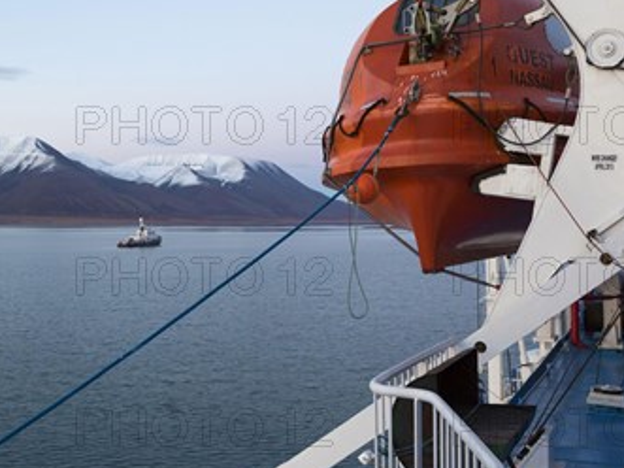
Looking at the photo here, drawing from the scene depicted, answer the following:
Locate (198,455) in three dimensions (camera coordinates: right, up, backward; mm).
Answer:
(-2693, -5223, -19454)

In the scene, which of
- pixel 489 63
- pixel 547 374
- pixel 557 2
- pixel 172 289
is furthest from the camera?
pixel 172 289

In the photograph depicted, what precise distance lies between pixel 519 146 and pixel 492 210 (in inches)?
44.1

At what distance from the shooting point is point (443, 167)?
26.2 ft

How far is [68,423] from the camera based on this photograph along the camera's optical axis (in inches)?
881

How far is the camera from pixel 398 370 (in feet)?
18.9

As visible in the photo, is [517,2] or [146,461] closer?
[517,2]

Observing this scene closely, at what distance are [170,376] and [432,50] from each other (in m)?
22.7

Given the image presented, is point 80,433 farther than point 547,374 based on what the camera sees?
Yes

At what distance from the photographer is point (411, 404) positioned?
529cm

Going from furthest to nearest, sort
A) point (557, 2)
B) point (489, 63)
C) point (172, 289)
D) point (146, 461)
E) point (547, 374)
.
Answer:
point (172, 289) → point (146, 461) → point (547, 374) → point (489, 63) → point (557, 2)

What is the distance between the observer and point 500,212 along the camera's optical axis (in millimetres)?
8840

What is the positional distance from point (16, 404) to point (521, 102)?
21.1 metres

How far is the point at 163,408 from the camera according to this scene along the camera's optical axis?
24344 millimetres

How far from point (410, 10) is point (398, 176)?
1930 mm

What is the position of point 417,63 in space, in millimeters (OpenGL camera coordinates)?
(1098, 1783, -8429)

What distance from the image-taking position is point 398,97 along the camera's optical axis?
8386 mm

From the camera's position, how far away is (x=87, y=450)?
65.0ft

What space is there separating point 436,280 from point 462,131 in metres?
64.0

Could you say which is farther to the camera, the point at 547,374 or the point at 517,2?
the point at 547,374

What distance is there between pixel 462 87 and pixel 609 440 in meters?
3.75

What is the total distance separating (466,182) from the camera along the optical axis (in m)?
8.08

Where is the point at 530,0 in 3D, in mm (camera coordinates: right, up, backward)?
(2551, 2725, -9476)
